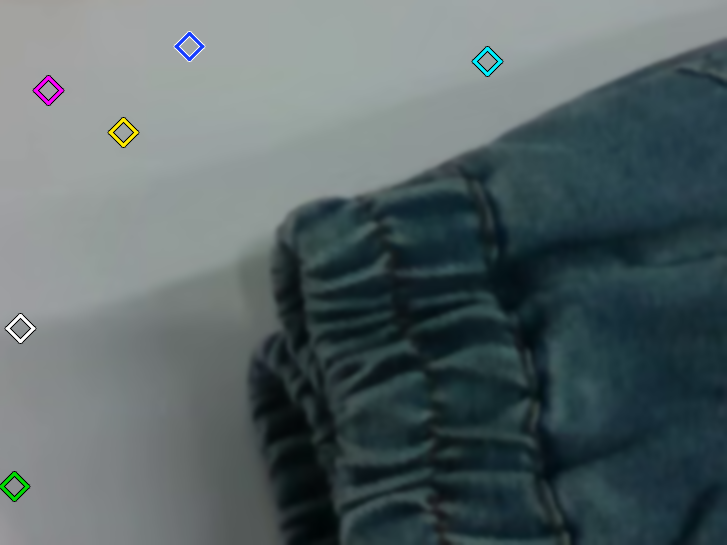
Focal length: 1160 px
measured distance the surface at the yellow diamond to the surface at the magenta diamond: 0.9 inches
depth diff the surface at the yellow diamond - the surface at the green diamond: 1.8 inches
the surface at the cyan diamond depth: 12.2 inches
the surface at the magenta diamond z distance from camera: 11.3 inches
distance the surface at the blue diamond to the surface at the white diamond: 3.6 inches
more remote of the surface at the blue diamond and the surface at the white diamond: the surface at the blue diamond
